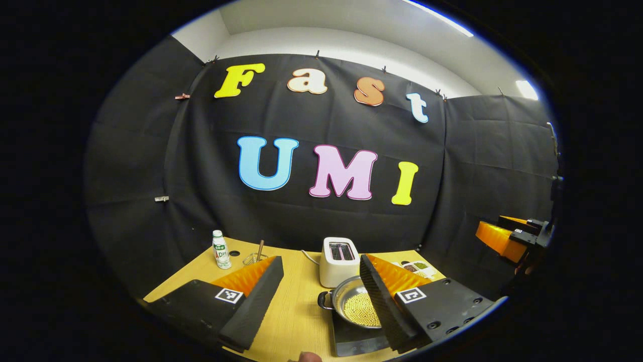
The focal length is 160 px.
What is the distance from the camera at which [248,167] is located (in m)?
0.796

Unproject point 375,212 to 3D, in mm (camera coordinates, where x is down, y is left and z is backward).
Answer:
(179, -312, -858)

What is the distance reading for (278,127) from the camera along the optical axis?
2.610 ft

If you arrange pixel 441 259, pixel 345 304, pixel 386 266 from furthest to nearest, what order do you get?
1. pixel 441 259
2. pixel 345 304
3. pixel 386 266

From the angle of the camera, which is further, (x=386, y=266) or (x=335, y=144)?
(x=335, y=144)

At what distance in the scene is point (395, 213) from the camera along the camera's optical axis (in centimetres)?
86.5

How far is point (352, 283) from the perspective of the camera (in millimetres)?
382

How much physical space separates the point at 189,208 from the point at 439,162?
5.459ft

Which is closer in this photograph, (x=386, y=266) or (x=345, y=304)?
(x=386, y=266)

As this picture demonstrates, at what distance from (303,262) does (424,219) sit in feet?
2.683

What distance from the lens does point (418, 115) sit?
0.848 metres

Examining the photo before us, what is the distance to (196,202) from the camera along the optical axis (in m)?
0.761

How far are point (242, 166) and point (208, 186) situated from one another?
0.264 metres

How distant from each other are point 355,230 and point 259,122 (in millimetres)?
869

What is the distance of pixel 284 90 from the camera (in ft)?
2.567

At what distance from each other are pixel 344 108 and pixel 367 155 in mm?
330

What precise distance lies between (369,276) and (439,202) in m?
1.080

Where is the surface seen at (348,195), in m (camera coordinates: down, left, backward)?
(0.062, -0.152, -0.843)

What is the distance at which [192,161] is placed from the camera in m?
0.750

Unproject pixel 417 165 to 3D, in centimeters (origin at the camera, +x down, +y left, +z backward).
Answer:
(-13.6, -60.1, -86.2)

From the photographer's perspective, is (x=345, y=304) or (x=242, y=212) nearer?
(x=345, y=304)

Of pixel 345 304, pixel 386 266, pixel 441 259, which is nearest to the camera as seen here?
pixel 386 266

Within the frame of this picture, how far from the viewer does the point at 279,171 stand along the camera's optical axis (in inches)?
31.87
